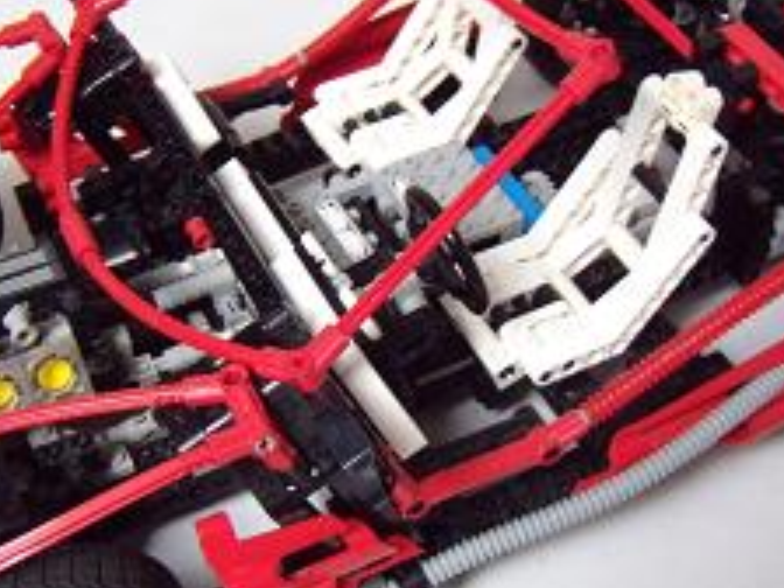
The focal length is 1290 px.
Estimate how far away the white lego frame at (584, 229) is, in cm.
37.7
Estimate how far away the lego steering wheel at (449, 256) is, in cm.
36.2
